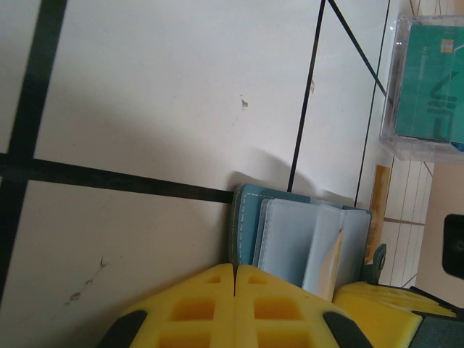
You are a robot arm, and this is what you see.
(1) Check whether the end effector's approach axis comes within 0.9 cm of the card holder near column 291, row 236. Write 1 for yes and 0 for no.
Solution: 0
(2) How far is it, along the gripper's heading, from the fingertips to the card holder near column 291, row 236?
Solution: 22 mm
